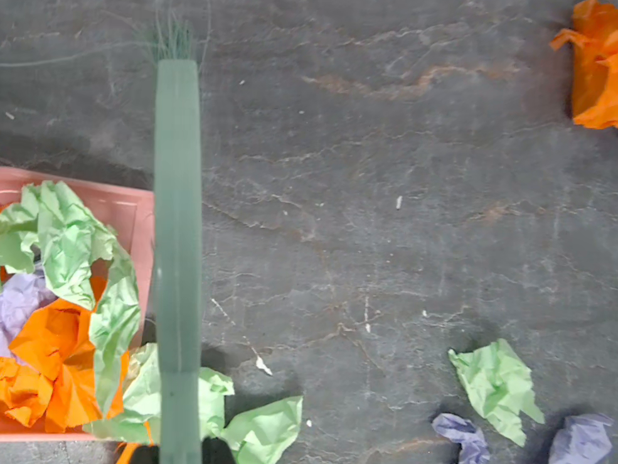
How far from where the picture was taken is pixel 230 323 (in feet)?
0.942

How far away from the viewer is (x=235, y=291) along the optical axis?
0.944 ft

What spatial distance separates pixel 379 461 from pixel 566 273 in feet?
0.700

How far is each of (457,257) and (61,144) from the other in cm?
30.2

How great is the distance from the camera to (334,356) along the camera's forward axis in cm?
32.8

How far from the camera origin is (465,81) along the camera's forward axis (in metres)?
0.367

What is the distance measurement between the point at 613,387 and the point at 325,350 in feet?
0.906

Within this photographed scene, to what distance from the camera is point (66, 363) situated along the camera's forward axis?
7.68 inches

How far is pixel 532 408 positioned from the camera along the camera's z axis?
369 mm

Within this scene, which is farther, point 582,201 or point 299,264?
point 582,201

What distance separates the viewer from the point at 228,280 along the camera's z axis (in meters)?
0.284

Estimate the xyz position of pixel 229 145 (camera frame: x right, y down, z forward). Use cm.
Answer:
(-5.4, -5.4, 27.9)

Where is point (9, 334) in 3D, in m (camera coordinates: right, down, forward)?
(-0.154, 0.051, 0.187)

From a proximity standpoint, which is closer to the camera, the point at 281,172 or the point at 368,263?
the point at 281,172

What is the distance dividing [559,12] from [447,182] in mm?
161

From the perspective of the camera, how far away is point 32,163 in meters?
0.218

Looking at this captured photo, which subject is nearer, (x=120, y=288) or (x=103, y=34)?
(x=120, y=288)

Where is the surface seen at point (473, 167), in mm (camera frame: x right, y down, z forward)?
(117, -46, 376)

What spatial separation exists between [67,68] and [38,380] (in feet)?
0.569

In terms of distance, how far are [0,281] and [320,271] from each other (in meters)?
0.210

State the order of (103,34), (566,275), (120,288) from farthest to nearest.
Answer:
(566,275), (103,34), (120,288)

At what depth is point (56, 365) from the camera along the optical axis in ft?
0.642

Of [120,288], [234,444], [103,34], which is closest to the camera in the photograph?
[120,288]
